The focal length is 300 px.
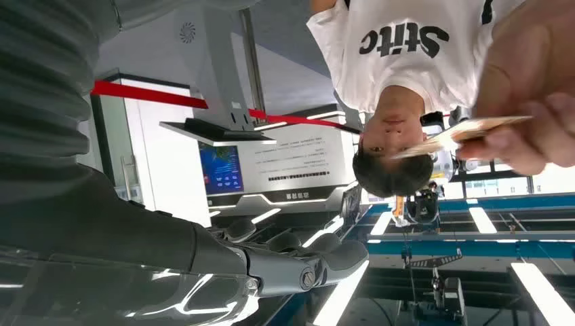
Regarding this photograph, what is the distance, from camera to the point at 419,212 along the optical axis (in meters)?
1.936
